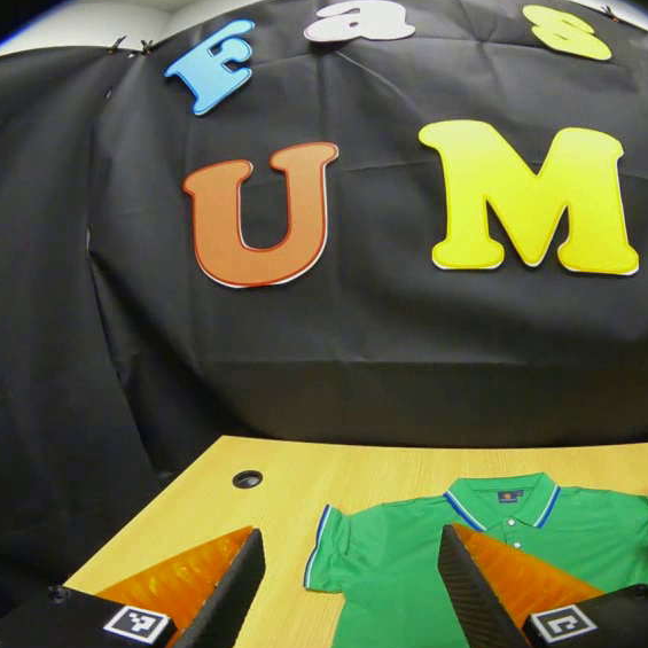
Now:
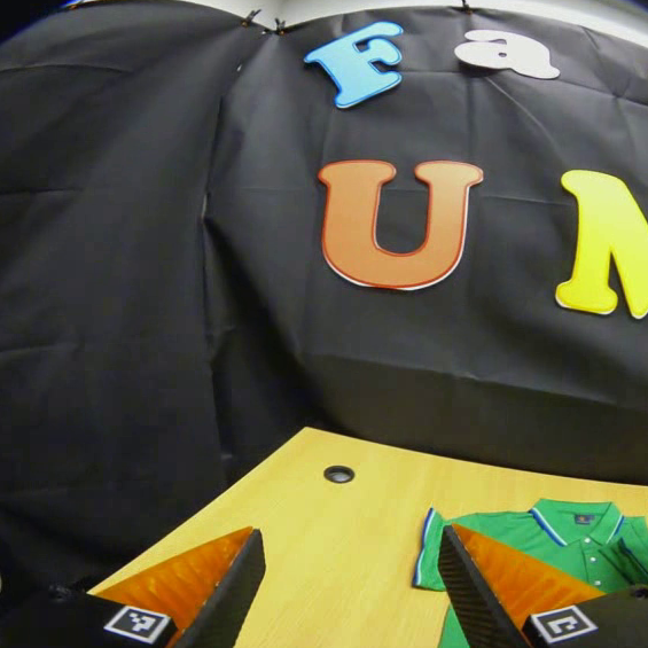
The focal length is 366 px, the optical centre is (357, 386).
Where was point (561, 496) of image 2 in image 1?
[484, 472]
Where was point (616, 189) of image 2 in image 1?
[482, 134]
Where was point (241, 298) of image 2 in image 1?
[136, 321]
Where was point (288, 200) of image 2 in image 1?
[158, 216]
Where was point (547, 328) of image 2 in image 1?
[432, 295]
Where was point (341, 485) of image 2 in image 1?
[248, 490]
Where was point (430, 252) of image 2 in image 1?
[296, 240]
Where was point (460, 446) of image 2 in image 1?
[372, 432]
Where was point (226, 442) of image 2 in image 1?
[159, 461]
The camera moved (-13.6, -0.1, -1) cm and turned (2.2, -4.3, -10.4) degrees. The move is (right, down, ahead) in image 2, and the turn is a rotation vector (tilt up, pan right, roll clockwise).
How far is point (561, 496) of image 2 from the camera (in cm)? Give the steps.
Same point in image 1: (484, 472)
Lens distortion: too large to triangulate
Depth ≈ 53.0 cm
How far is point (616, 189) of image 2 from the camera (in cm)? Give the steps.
Same point in image 1: (482, 134)
Lens distortion: too large to triangulate
Depth ≈ 41.5 cm
